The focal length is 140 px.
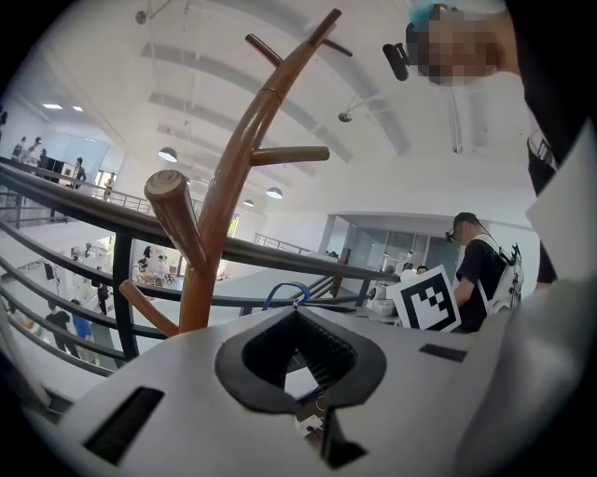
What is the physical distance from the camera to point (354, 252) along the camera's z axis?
4858 mm

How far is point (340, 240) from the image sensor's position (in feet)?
15.53

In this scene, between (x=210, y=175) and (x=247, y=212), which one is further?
(x=247, y=212)

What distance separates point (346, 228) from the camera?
472.0 centimetres

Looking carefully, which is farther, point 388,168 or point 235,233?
point 235,233

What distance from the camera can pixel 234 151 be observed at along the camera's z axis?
0.12 metres

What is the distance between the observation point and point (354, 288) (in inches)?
162.33

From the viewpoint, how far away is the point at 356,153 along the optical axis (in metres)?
3.02

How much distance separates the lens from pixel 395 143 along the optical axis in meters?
2.12

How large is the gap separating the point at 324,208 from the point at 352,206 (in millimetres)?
910

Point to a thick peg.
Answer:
(182,219)

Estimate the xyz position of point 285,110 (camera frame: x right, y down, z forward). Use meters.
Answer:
(-0.230, -2.601, 2.250)

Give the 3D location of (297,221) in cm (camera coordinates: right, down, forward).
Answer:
(-0.8, -61.2, 483.4)

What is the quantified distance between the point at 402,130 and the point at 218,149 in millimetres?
5137

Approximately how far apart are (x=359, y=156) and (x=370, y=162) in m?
0.35

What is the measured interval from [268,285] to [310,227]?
2.59 metres

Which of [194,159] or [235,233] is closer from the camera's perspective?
[194,159]

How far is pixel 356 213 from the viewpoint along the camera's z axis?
3.14 m
